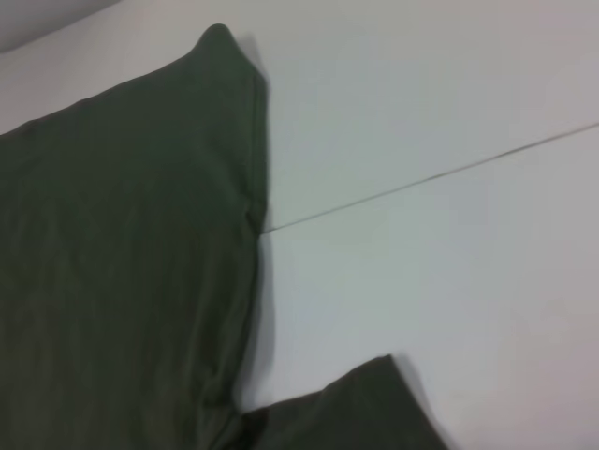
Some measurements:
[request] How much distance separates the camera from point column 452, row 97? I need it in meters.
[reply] Roughly 0.382 meters
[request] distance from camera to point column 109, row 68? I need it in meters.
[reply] Roughly 0.658 meters
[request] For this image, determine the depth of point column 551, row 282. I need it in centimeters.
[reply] Roughly 26.0 centimeters
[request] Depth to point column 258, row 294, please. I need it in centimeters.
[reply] Roughly 32.3 centimeters
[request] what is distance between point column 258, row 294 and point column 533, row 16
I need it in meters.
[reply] Roughly 0.284 meters
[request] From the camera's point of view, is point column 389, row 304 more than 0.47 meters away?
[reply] No
